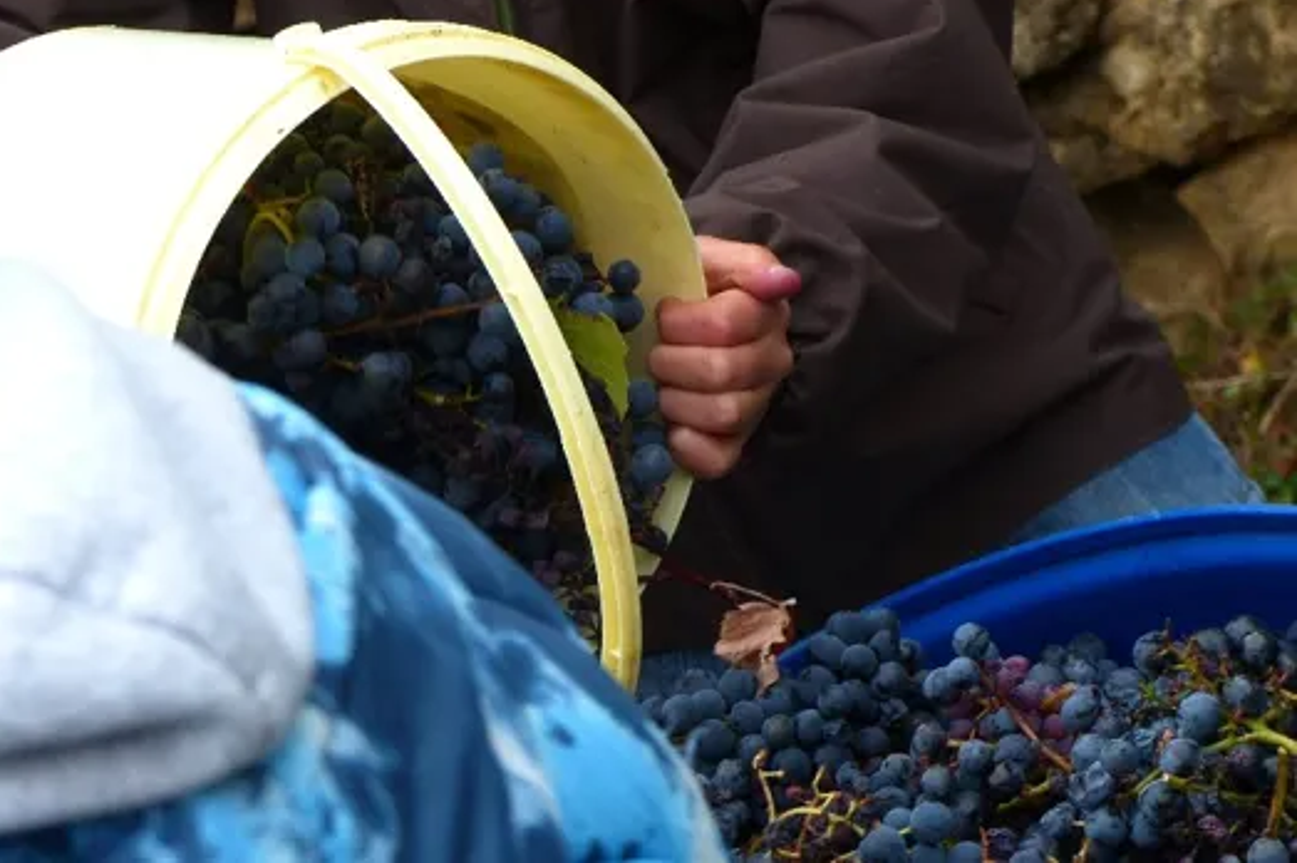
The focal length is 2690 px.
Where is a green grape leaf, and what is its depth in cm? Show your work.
Pixel: (598, 350)
Endpoints: (561, 306), (628, 405)
Size in pixels = sqrt((628 - 561)**2 + (405 - 306)**2) = 120 px
Physical size ~ 4.2 cm
Distance = focal length * physical size / size in pixels = 2690 * 4.2 / 120 = 94.2 cm
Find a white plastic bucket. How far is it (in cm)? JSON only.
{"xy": [226, 105], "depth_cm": 82.4}
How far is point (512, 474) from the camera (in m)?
0.916
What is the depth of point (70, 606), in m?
0.562
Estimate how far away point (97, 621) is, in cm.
56.1
